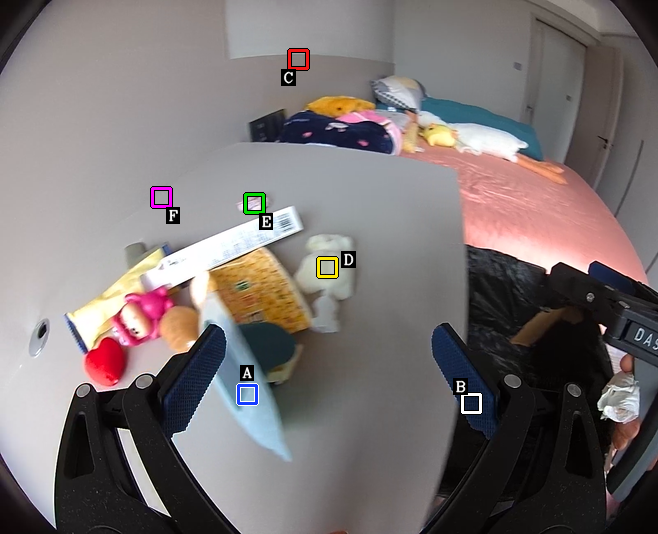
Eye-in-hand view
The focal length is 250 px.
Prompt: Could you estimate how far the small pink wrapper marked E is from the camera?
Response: About 0.302 m

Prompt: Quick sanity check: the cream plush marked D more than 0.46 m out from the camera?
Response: No

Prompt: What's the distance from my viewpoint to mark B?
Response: About 0.066 m

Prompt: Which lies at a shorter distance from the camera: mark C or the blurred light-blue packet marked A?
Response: The blurred light-blue packet marked A

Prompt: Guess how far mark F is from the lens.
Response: About 0.360 m

